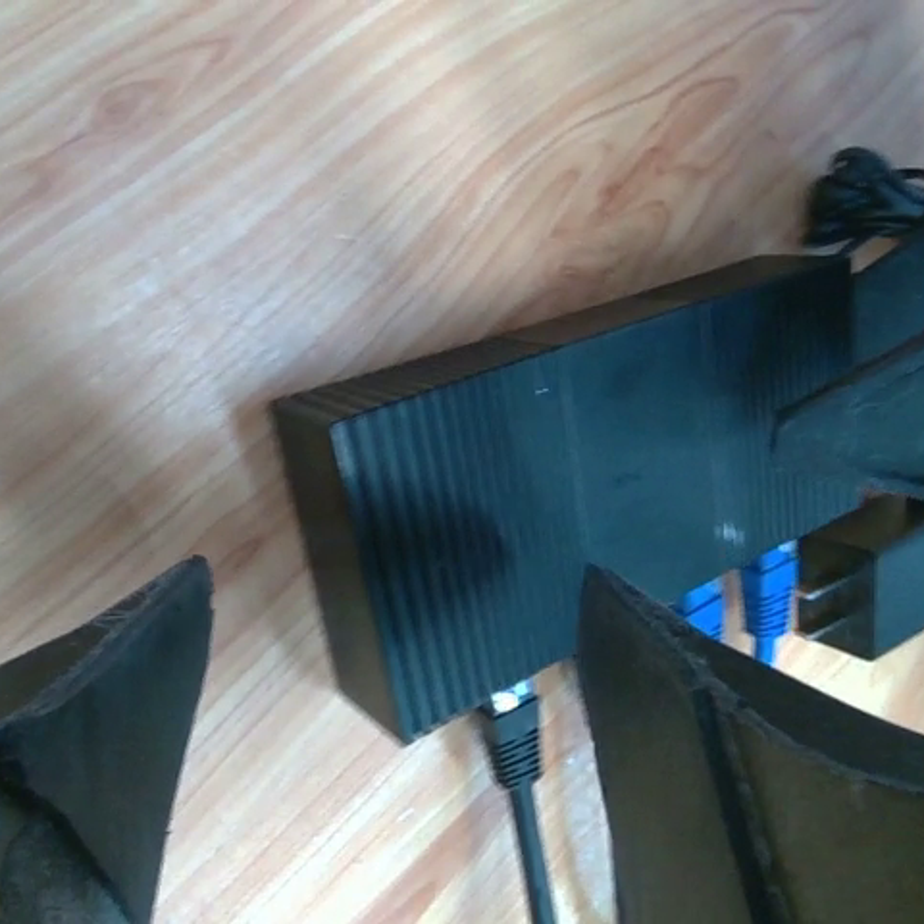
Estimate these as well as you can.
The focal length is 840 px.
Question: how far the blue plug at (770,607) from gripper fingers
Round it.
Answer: About 0.13 m straight-line.

